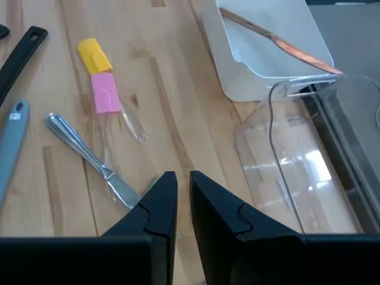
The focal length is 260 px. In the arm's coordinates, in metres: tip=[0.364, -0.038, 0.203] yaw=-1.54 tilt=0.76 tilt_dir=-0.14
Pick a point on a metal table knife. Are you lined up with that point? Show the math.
Metal table knife: pixel (89, 160)
Going straight down, the gripper lands at: (142, 222)
Gap right in the image ≈ -0.069 m
Gap up in the image ≈ 0.070 m
Image right, in the arm's axes = (cos(yaw), sin(yaw)) = (cos(-1.54), sin(-1.54)) = (0.031, -1.000)
Image up, in the arm's axes = (-sin(yaw), cos(yaw)) = (1.000, 0.031)
Move = gap right * image right + gap up * image up = -0.069 * (0.031, -1.000) + 0.070 * (1.000, 0.031) = (0.068, 0.071) m
New position = tip + move = (0.364, -0.038) + (0.068, 0.071) = (0.432, 0.033) m
Length of the move = sqrt(0.068^2 + 0.071^2) = 0.098 m
Lined up (within 0.02 m)? 0.098 >= 0.02, so no
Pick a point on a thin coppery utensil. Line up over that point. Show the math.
Thin coppery utensil: pixel (276, 39)
Going straight down, the gripper lands at: (142, 222)
Gap right in the image ≈ 0.188 m
Gap up in the image ≈ 0.262 m
Image right, in the arm's axes = (cos(yaw), sin(yaw)) = (cos(-1.54), sin(-1.54)) = (0.031, -1.000)
Image up, in the arm's axes = (-sin(yaw), cos(yaw)) = (1.000, 0.031)
Move = gap right * image right + gap up * image up = 0.188 * (0.031, -1.000) + 0.262 * (1.000, 0.031) = (0.268, -0.180) m
New position = tip + move = (0.364, -0.038) + (0.268, -0.180) = (0.632, -0.218) m
Length of the move = sqrt(0.268^2 + (-0.180)^2) = 0.323 m
Lined up to begin with (within 0.02 m)? 0.323 >= 0.02, so no
